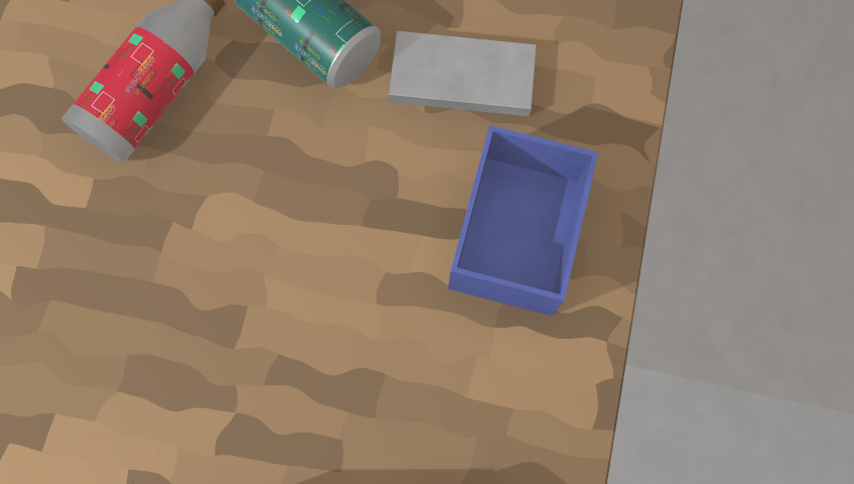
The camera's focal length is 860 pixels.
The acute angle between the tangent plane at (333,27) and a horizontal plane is 3 degrees.
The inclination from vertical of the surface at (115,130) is 45 degrees.
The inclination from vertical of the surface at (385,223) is 90 degrees.
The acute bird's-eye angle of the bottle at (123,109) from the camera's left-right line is 57 degrees.
